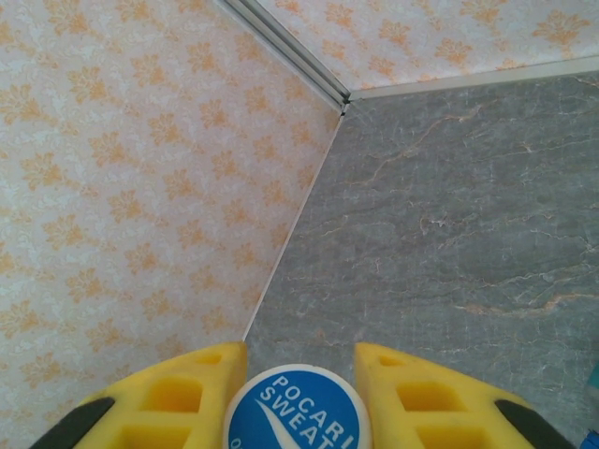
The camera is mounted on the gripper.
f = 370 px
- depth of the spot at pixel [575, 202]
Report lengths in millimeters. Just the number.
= 388
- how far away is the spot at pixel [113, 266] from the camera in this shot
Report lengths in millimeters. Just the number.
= 601
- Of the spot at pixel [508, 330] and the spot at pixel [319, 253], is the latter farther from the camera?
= Yes.
